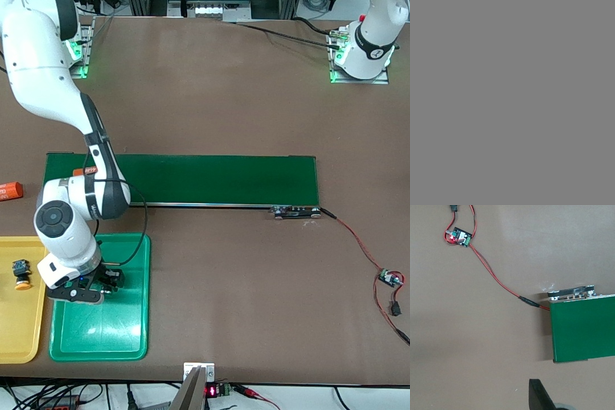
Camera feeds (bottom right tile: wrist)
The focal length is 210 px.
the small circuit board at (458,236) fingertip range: 441 mm
